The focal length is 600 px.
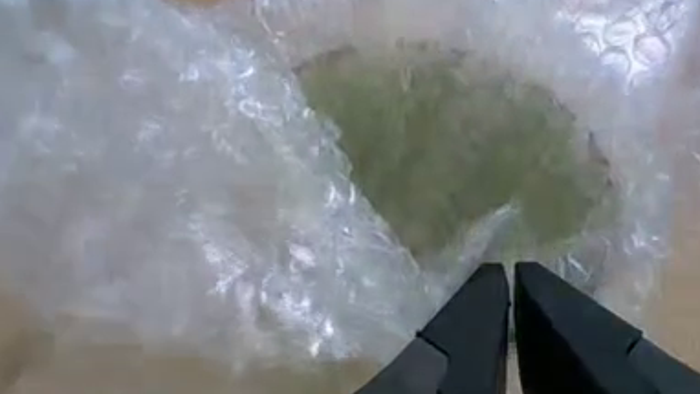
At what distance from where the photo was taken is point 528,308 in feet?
0.288

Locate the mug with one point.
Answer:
[455,151]

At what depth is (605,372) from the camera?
6.3cm

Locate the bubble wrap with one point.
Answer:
[481, 240]

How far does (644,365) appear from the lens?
6.4cm

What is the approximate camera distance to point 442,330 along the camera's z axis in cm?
7.9

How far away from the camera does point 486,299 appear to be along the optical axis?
8.9cm
